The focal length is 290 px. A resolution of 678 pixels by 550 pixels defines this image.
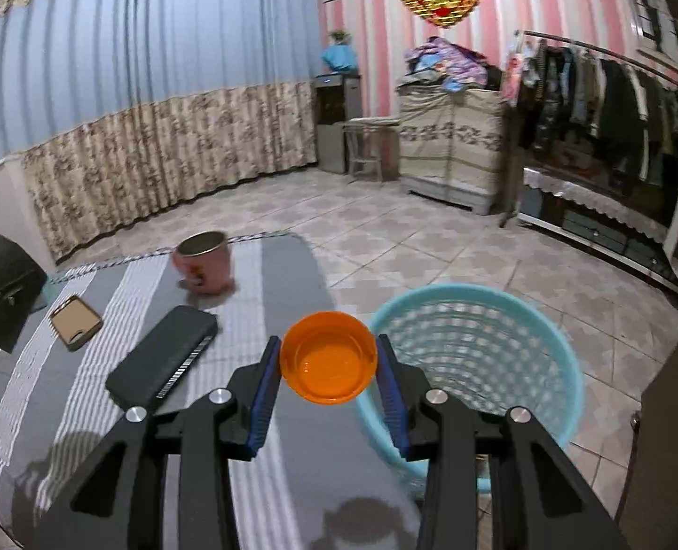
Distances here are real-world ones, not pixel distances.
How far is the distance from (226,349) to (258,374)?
9.16 inches

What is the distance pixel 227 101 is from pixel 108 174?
1.220 meters

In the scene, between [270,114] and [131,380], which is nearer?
[131,380]

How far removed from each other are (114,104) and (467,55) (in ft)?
8.670

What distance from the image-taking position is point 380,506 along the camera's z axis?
157 millimetres

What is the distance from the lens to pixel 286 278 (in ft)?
1.344

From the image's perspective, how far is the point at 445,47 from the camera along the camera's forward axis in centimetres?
147.6

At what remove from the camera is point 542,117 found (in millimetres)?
1163

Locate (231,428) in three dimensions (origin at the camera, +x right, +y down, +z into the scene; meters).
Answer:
(-0.028, 0.040, 0.064)

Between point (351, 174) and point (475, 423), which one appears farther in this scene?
point (351, 174)

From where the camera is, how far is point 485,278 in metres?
1.224

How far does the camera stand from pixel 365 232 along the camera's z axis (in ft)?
5.347

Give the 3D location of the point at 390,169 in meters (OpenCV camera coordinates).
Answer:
(0.471, -0.960, 2.494)

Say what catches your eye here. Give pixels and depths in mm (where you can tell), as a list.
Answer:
- pink mug [206, 264]: 345 mm
- light blue mesh basket [481, 348]
- black cup [2, 282]
- orange bottle cap [328, 358]: 110 mm
- grey striped cloth [279, 297]: 374 mm
- tan phone case [75, 322]

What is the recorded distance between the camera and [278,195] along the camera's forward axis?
2270 millimetres

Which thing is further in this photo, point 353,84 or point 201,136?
point 353,84

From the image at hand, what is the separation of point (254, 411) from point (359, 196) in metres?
2.208

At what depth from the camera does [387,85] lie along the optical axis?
227.1cm
